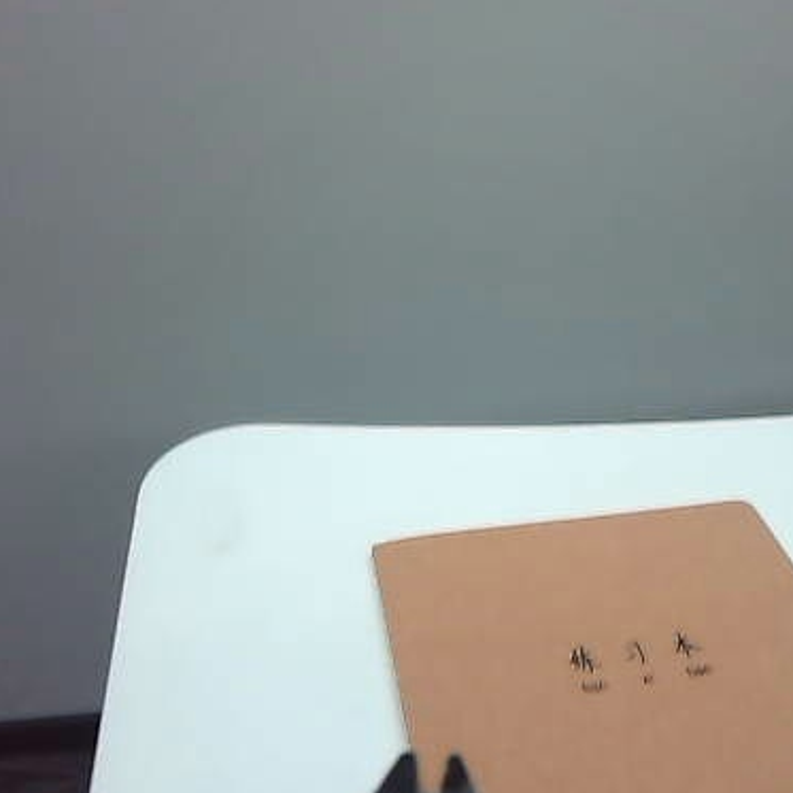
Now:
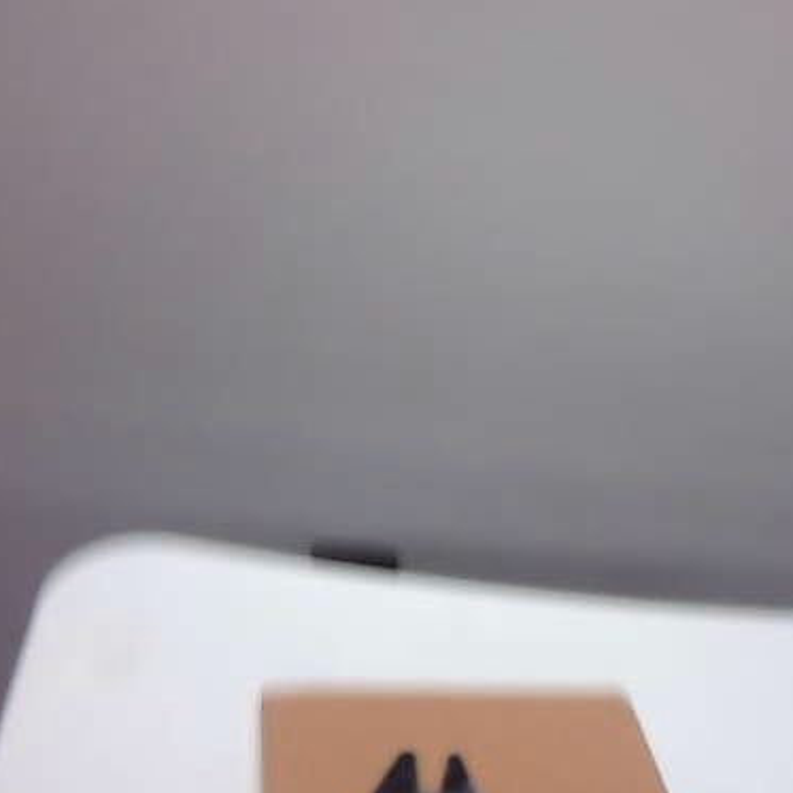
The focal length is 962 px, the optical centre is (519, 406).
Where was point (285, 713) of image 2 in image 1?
[394, 559]
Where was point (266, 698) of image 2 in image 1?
[377, 552]
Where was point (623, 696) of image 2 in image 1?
[748, 505]
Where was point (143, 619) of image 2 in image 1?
[242, 494]
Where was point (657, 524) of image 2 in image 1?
[765, 371]
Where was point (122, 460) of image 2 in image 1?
[216, 386]
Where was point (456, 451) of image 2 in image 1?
[542, 326]
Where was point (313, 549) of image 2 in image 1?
hidden
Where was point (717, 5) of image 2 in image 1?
out of view
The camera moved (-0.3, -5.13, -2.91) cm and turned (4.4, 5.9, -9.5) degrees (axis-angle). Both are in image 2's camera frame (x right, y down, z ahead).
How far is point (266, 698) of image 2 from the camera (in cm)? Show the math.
Match in image 1: (377, 552)
Lens distortion: small
Corrected for the turn = (377, 552) rotated by (-4.4, -5.9, 9.5) degrees = (242, 598)
Shift in y = 598 − 698 = -100 px
Pixels from centre = 598 − 406 = 192 px
Depth = (focal length × move down − pixels from centre × move ahead) / shift = (962 × (-5.13) − 192 × (-2.91)) / (-100) = (-4935.06 − (-558.72)) / (-100) = -4376.34 / (-100) = 43.8 cm
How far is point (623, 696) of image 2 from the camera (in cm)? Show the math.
Match in image 1: (748, 505)
Lens distortion: small
Corrected for the turn = (748, 505) rotated by (-4.4, -5.9, 9.5) degrees = (623, 606)
Shift in y = 606 − 696 = -90 px
Pixels from centre = 606 − 406 = 200 px
Depth = (focal length × move down − pixels from centre × move ahead) / shift = (962 × (-5.13) − 200 × (-2.91)) / (-90) = (-4935.06 − (-582)) / (-90) = -4353.06 / (-90) = 48.4 cm
